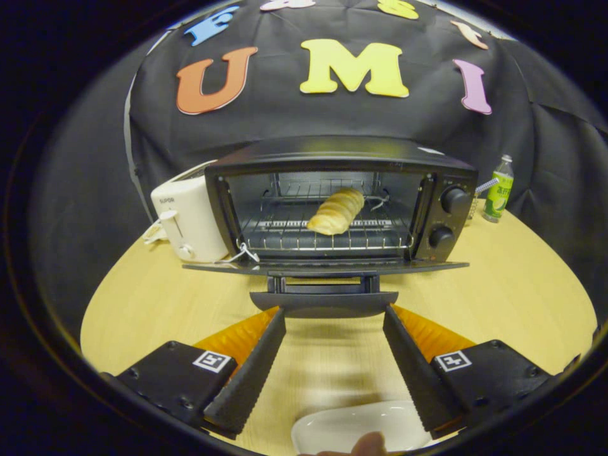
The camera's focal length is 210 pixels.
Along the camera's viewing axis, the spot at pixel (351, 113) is 0.518 metres out.
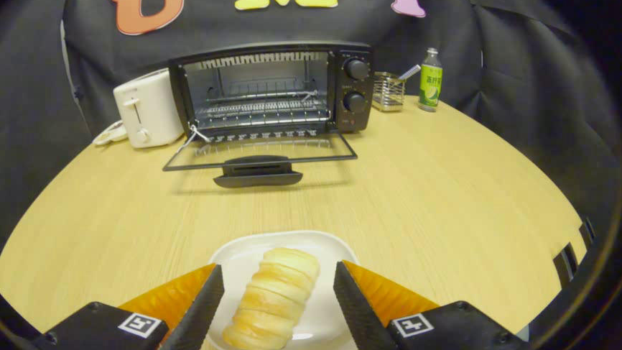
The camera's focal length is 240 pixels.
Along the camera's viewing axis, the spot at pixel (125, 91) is 0.309 metres out.
